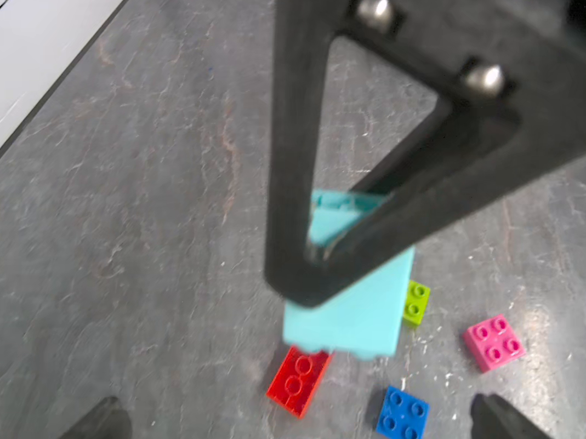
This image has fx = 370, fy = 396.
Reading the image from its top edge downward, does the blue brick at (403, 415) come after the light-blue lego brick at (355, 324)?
yes
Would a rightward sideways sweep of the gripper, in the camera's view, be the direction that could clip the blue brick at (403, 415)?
yes
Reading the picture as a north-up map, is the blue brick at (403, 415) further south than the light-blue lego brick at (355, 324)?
yes
